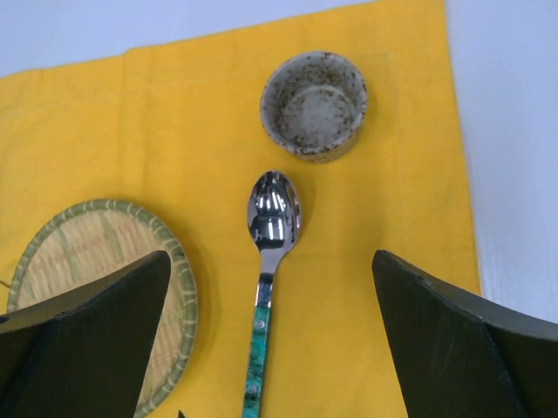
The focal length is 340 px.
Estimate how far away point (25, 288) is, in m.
0.294
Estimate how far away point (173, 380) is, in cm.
24.3
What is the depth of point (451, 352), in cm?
8.6
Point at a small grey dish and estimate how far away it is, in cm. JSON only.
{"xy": [315, 97], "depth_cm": 26.2}
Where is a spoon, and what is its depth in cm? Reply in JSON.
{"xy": [274, 208], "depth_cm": 24.0}
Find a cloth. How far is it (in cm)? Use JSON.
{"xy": [153, 126], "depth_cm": 30.0}
